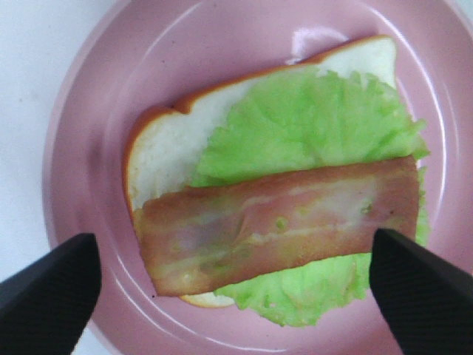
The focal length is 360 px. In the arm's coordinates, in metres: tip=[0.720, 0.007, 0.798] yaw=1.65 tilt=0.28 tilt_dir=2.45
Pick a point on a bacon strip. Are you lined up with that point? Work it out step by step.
Bacon strip: pixel (208, 238)
Spot straight below the gripper: (220, 229)
Offset right in the image ≈ -0.005 m
Offset up in the image ≈ -0.004 m
Image right, in the arm's axes = (cos(yaw), sin(yaw)) = (cos(1.65), sin(1.65)) = (-0.079, 0.997)
Image up, in the arm's axes = (-sin(yaw), cos(yaw)) = (-0.997, -0.079)
Move = offset right · image right + offset up · image up = -0.005 · (-0.079, 0.997) + (-0.004) · (-0.997, -0.079) = (0.004, -0.005) m
Goal = tip + move = (0.720, 0.007) + (0.004, -0.005) = (0.724, 0.002) m
Length of the move = √(0.004² + (-0.005)²) = 0.006 m
Lined up (within 0.02 m)? 0.006 < 0.02, so yes
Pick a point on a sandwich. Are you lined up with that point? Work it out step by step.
Sandwich: pixel (263, 181)
Spot straight below the gripper: (220, 229)
Offset right in the image ≈ 0.019 m
Offset up in the image ≈ 0.018 m
Image right, in the arm's axes = (cos(yaw), sin(yaw)) = (cos(1.65), sin(1.65)) = (-0.079, 0.997)
Image up, in the arm's axes = (-sin(yaw), cos(yaw)) = (-0.997, -0.079)
Move = offset right · image right + offset up · image up = 0.019 · (-0.079, 0.997) + 0.018 · (-0.997, -0.079) = (-0.019, 0.018) m
Goal = tip + move = (0.720, 0.007) + (-0.019, 0.018) = (0.701, 0.025) m
Length of the move = √((-0.019)² + 0.018²) = 0.026 m
Lined up (within 0.02 m)? 0.026 ≥ 0.02, so no
